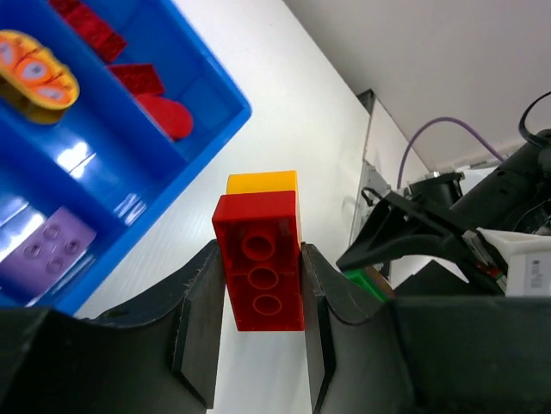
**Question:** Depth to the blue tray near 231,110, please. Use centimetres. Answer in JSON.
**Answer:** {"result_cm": 34.7}

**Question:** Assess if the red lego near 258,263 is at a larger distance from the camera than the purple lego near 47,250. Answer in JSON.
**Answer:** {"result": false}

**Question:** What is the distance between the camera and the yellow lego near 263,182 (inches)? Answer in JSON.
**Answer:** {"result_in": 5.8}

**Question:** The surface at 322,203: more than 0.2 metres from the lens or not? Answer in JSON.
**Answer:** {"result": true}

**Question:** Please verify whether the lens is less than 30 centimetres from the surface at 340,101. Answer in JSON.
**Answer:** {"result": false}

